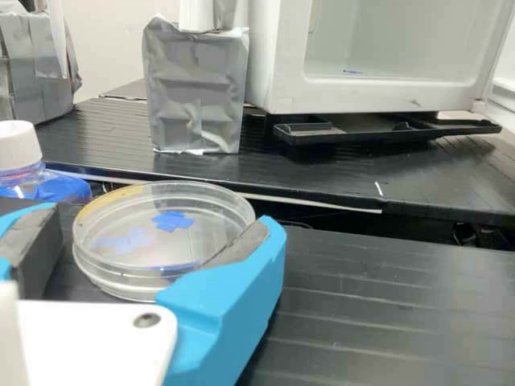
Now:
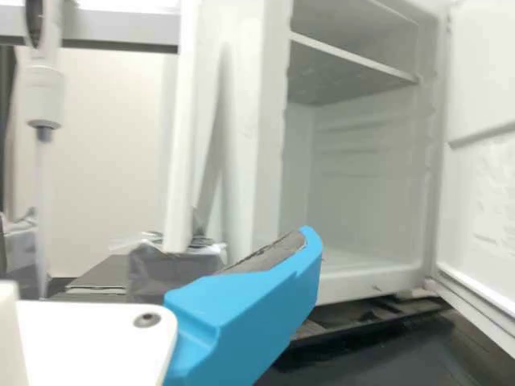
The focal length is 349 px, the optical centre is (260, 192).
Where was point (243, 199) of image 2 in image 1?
out of view
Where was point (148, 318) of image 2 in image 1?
on the gripper
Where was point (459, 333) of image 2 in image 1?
[498, 153]
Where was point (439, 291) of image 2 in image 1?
[488, 112]
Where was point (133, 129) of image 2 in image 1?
out of view
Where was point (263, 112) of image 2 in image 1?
out of view
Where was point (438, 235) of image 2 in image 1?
[503, 48]
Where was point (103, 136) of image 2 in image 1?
out of view
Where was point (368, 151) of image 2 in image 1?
out of view
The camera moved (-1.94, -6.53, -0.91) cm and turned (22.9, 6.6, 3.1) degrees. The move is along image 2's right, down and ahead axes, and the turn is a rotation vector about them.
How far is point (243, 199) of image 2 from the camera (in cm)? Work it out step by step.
Same point in image 1: out of view, so can't triangulate
Depth ≈ 37.6 cm
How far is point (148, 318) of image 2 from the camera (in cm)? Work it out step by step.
Same point in image 1: it moves with the camera, so can't triangulate
Depth ≈ 7.0 cm
